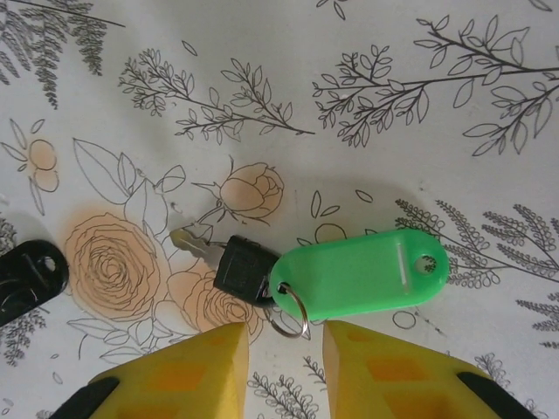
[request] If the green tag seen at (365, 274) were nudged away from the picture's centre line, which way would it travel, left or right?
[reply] Right.
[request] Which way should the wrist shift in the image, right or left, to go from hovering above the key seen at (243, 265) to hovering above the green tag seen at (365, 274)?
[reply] Right.
